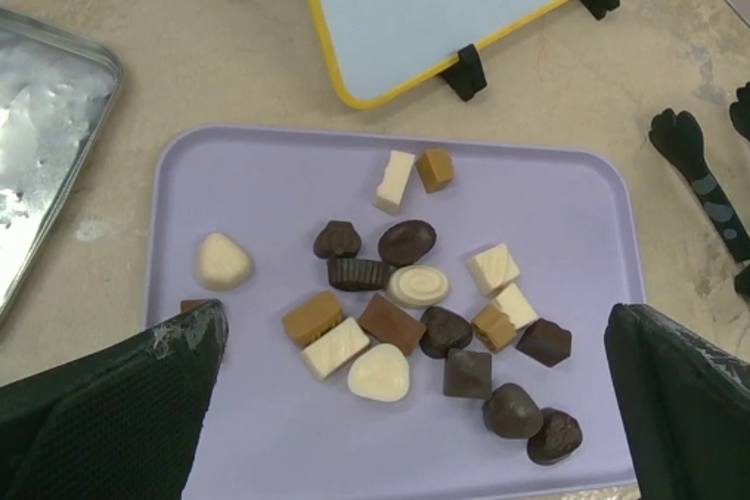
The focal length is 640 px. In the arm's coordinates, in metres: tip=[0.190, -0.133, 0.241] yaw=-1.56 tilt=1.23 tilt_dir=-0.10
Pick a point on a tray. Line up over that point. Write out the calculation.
Tray: at (312, 455)
Where the gripper would land: (329, 402)
Gap right in the picture ≈ -0.007 m
Gap up in the picture ≈ -0.027 m
Picture right, in the arm's axes = (cos(yaw), sin(yaw)) = (cos(-1.56), sin(-1.56)) = (0.011, -1.000)
Picture up, in the arm's axes = (-sin(yaw), cos(yaw)) = (1.000, 0.011)
Move = gap right · picture right + gap up · picture up = -0.007 · (0.011, -1.000) + (-0.027) · (1.000, 0.011) = (-0.027, 0.007) m
Goal = tip + move = (0.190, -0.133) + (-0.027, 0.007) = (0.163, -0.126) m
Distance to move = √((-0.027)² + 0.007²) = 0.028 m
Lined up before moving (within 0.02 m)? 0.028 ≥ 0.02, so no
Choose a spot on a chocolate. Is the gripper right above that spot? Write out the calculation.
Chocolate: at (408, 241)
Where the gripper would land: (329, 402)
Gap right in the picture ≈ 0.037 m
Gap up in the picture ≈ 0.092 m
Picture right, in the arm's axes = (cos(yaw), sin(yaw)) = (cos(-1.56), sin(-1.56)) = (0.011, -1.000)
Picture up, in the arm's axes = (-sin(yaw), cos(yaw)) = (1.000, 0.011)
Move = gap right · picture right + gap up · picture up = 0.037 · (0.011, -1.000) + 0.092 · (1.000, 0.011) = (0.092, -0.036) m
Goal = tip + move = (0.190, -0.133) + (0.092, -0.036) = (0.282, -0.169) m
Distance to move = √(0.092² + (-0.036)²) = 0.099 m
Lined up (within 0.02 m)? 0.099 ≥ 0.02, so no
